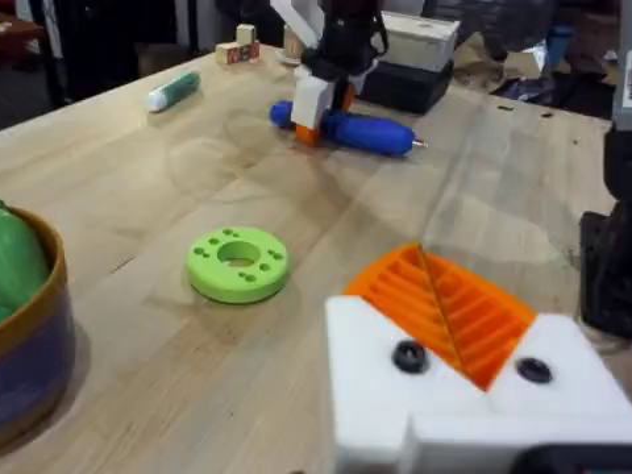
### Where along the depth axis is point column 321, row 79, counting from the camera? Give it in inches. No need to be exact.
24 in.

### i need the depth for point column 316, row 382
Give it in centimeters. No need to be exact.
34 cm.

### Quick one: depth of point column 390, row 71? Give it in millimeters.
786 mm.

